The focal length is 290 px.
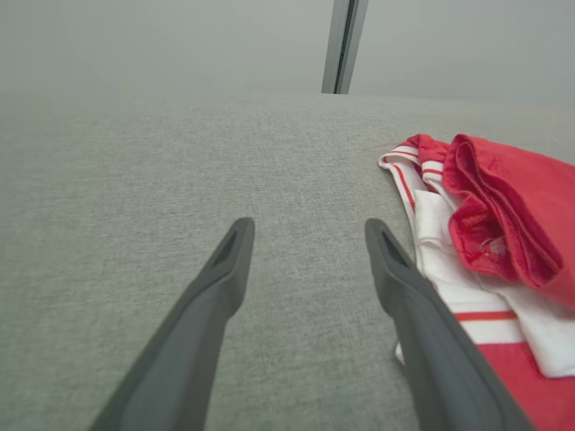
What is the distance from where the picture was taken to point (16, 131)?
0.227 metres

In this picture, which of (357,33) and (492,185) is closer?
(492,185)

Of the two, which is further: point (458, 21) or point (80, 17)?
point (458, 21)

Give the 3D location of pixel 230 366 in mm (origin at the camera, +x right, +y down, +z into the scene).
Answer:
(-21, 57, 114)

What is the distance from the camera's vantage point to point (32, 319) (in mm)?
123

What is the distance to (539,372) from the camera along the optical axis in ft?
0.350

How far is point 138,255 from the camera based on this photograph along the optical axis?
14.6 cm

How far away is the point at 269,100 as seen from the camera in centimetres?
28.8

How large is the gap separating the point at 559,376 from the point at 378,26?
638 millimetres

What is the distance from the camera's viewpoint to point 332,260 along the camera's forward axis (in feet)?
0.484

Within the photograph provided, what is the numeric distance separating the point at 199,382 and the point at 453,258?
0.132 m

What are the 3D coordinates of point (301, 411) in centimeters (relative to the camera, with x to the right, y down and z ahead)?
(0.5, 7.0, 10.5)

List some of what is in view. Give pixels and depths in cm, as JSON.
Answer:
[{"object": "garment", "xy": [536, 239], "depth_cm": 12.0}]

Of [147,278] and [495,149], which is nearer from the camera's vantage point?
[147,278]

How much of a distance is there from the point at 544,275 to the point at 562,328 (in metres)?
0.024

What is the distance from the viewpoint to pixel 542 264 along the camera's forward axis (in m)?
0.117

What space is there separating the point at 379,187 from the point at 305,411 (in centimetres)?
13.5

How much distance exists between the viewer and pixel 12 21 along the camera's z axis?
1.615 ft
